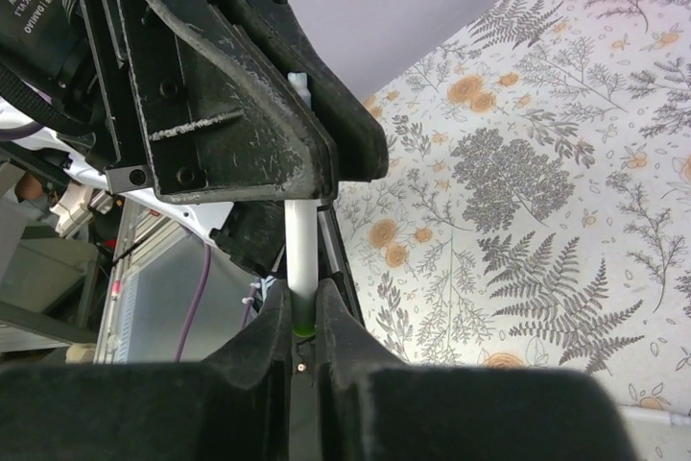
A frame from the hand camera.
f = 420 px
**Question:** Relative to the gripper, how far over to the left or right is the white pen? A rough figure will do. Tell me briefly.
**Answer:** From here, 1 inch right.

